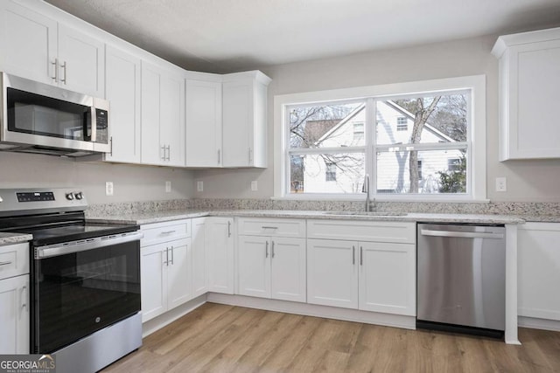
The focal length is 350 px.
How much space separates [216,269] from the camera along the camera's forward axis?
3.33 meters

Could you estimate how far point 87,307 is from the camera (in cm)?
208

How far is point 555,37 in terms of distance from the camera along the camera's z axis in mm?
2643

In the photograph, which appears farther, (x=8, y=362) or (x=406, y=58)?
(x=406, y=58)

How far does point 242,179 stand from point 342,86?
147 cm

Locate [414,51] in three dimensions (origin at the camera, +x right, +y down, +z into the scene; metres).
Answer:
(1.28, -1.29, 3.30)

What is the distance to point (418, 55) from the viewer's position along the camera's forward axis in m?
3.29

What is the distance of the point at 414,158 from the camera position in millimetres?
3381

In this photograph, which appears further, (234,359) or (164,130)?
(164,130)

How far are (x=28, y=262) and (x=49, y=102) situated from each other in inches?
38.8

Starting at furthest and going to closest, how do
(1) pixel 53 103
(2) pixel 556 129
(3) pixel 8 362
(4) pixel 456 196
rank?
(4) pixel 456 196 > (2) pixel 556 129 > (1) pixel 53 103 > (3) pixel 8 362

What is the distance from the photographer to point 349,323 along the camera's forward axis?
114 inches

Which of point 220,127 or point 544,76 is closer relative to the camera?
point 544,76

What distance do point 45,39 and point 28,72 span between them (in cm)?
26

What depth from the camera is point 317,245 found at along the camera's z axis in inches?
119

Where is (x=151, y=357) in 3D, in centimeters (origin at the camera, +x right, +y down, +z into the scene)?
(-86, 115, 232)

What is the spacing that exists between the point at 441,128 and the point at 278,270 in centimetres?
204

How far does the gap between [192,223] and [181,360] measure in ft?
3.90

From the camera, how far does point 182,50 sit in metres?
3.42

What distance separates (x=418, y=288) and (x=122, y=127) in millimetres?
2677

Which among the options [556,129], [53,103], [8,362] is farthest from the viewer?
[556,129]

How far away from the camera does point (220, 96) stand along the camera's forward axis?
365 cm

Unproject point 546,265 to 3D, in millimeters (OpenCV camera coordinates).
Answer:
(2016, 596, 2619)
